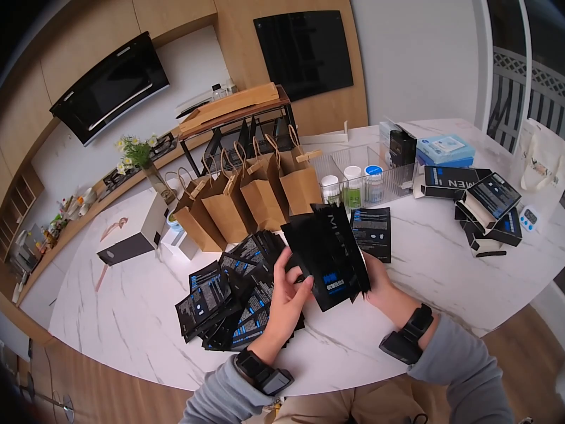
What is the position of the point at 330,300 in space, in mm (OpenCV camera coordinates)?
(72, 134, 304)

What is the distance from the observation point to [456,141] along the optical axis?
1.692ft

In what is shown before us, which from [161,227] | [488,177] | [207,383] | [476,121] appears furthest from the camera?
[476,121]

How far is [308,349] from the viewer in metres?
0.318

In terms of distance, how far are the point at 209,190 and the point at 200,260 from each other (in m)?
0.191

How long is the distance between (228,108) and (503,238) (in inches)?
29.60

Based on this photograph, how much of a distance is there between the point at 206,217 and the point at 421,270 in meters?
0.487

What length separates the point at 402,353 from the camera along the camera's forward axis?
245 millimetres

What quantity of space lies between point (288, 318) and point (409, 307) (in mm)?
196

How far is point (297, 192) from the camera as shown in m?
0.470

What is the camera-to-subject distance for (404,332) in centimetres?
25.9

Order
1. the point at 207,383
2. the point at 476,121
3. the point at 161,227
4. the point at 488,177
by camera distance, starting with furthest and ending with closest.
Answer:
the point at 476,121 → the point at 161,227 → the point at 488,177 → the point at 207,383

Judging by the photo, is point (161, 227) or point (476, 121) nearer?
point (161, 227)

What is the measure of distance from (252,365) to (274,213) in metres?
0.343

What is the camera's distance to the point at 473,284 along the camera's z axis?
295mm

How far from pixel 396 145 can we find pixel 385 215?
0.574 feet

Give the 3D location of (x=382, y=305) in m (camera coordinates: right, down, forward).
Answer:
(0.159, 0.150, 0.298)

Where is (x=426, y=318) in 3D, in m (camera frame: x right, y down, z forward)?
(0.220, 0.165, 0.249)

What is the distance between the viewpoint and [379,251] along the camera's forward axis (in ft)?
1.390

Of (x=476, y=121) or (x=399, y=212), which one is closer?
(x=399, y=212)

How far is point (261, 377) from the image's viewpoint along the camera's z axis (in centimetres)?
26.8

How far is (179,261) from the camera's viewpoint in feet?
1.829
